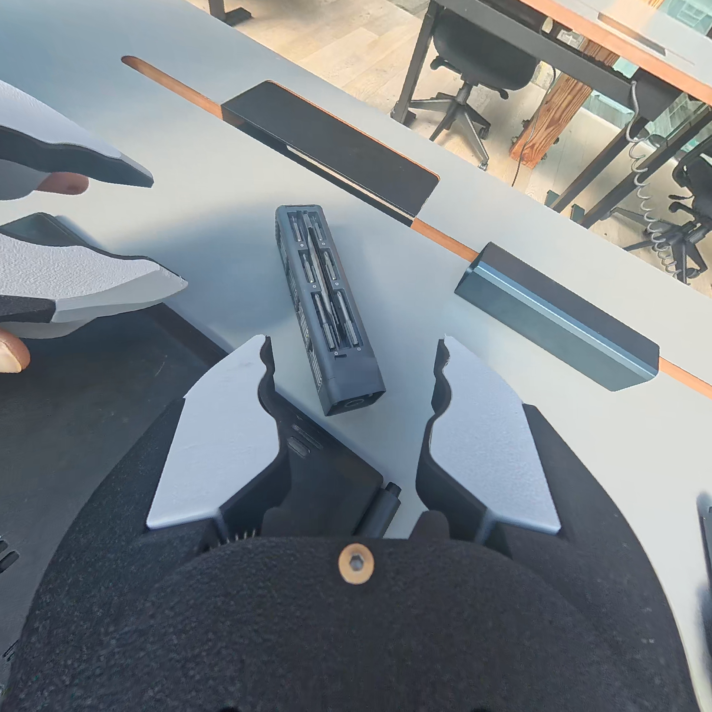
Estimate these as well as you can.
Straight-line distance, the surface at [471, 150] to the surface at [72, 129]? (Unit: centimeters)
Roughly 232.5 cm.

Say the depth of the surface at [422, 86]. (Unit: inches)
Roughly 84.2 in.

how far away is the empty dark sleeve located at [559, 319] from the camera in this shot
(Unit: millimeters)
Roughly 260 mm.

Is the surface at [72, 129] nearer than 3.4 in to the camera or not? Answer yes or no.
No.

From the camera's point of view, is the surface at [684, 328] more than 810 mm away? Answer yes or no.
No.

